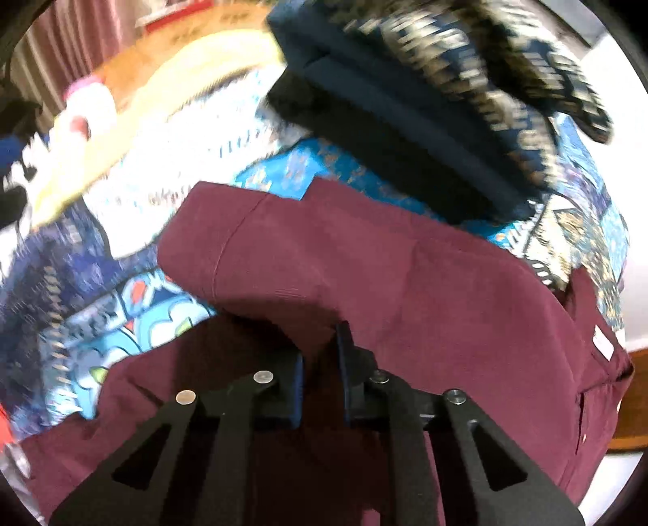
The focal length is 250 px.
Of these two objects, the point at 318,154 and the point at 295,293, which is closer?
the point at 295,293

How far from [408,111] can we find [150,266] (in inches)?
8.31

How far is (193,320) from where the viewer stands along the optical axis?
0.139 metres

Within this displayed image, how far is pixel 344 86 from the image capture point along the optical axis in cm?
14.9

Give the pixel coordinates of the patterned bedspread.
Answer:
(81, 308)

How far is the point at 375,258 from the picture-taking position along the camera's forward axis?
0.149 m

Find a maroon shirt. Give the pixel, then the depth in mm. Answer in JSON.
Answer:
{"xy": [405, 275], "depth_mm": 150}

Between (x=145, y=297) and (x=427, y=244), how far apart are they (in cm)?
19.6

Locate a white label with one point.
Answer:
(604, 344)

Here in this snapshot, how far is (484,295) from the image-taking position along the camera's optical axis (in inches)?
5.55

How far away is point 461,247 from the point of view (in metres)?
0.158

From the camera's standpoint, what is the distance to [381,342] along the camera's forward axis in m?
0.132

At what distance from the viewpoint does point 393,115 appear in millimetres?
147

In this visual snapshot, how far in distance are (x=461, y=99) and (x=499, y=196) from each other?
3.18 inches

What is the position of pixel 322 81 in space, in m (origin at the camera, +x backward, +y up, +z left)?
(-0.157, 0.149, -0.005)

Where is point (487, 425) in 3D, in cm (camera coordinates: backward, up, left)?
(-4.8, -4.6, -5.0)

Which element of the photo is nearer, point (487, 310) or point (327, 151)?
point (487, 310)

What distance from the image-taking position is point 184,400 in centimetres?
6.2

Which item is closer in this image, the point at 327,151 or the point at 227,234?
the point at 227,234

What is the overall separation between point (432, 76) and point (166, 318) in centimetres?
21.9
